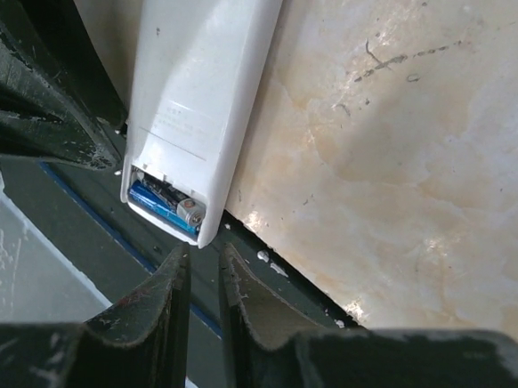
**I want to know the distance between the gripper fingertips and the remote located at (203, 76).
A: 1.6 inches
B: 1.1 inches
C: 2.6 inches
D: 0.7 inches**
C

**Is the blue battery right of the gripper or left of it?
A: left
B: right**
A

**What's the remaining forward stroke to the blue battery?
A: 1.4 inches
B: 2.6 inches**
A

